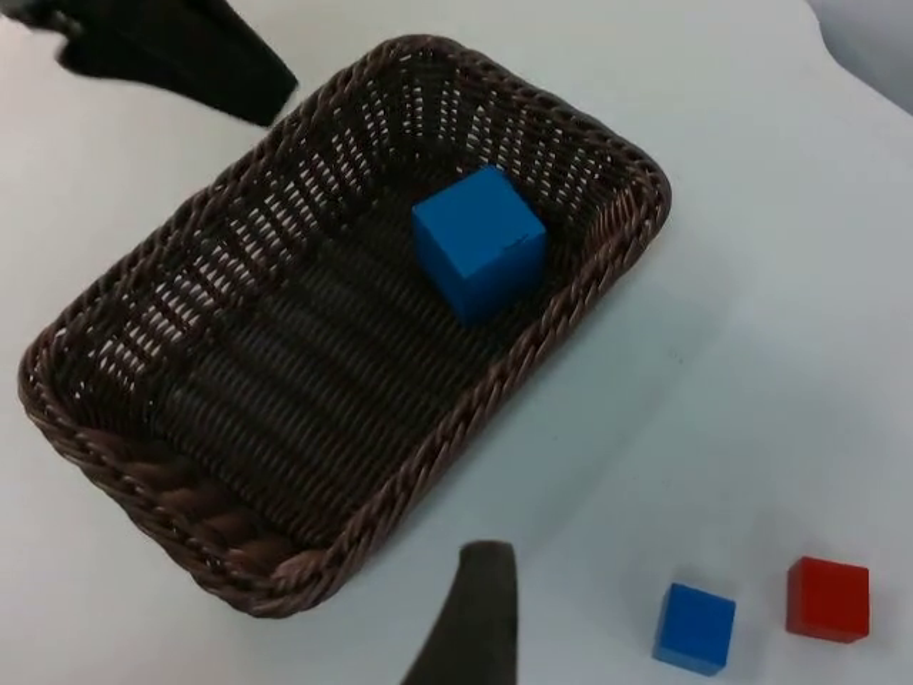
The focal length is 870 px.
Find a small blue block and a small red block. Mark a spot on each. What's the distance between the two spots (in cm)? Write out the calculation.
Small blue block: pixel (695, 625), depth ≈ 38.0 cm
Small red block: pixel (828, 600), depth ≈ 38.5 cm
Offset in the image plane ≈ 6.0 cm
Depth offset = 38.5 − 38.0 = 0.5 cm
Straight-line distance = √(offset in the image plane² + depth offset²) = √(6.0² + 0.5²) = 6.0 cm
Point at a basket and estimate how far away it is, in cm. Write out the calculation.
Location: (127, 443)
Edge pixels: (134, 522), (538, 89)
Size in pixels = √((538 − 134)² + (522 − 89)²) = 592 px
Real size ≈ 29.5 cm
Distance from the camera = focal length × real size / size in pixels = 870 × 29.5 / 592 = 43.4 cm
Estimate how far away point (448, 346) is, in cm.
46.3
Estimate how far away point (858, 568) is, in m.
0.39
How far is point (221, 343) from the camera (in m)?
0.47
